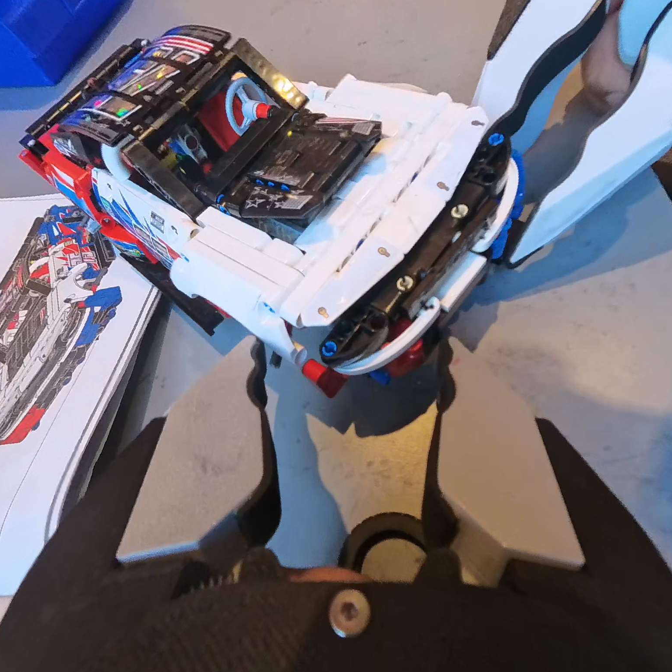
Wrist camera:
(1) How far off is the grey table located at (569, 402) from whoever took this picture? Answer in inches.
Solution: Approximately 5.6 in.
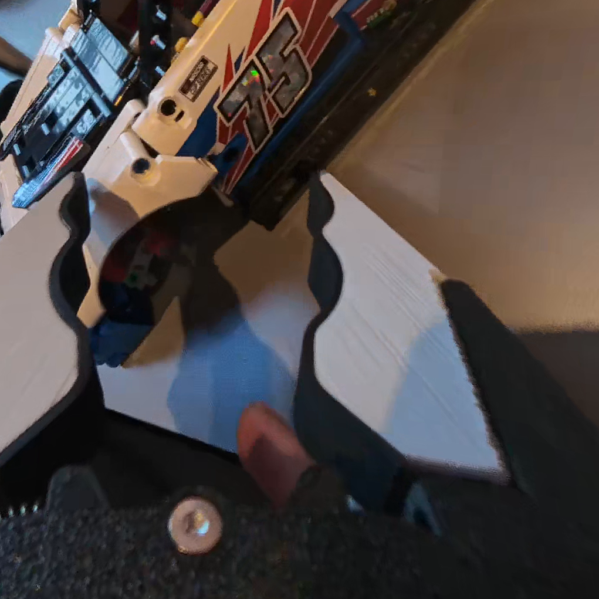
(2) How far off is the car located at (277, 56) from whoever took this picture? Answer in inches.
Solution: Approximately 5.0 in.
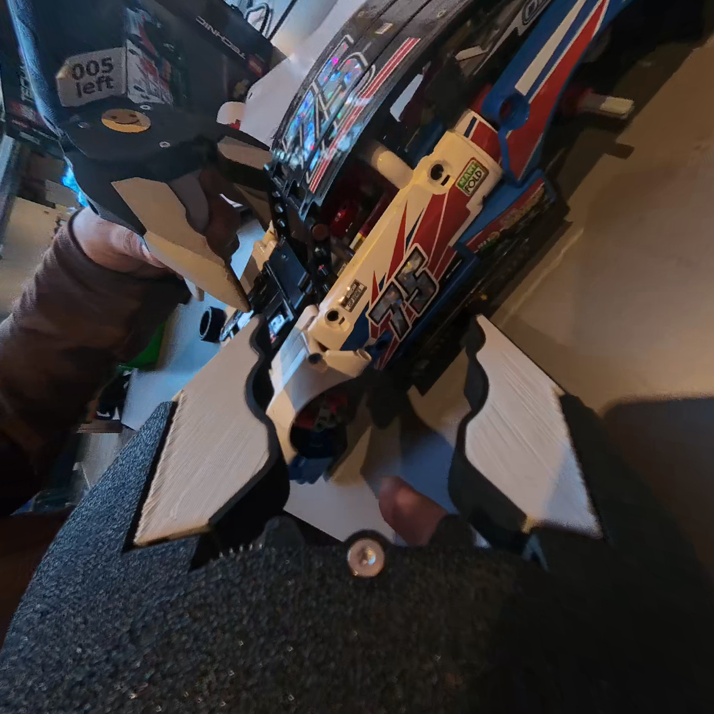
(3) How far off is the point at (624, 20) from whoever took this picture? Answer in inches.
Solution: Approximately 4.2 in.
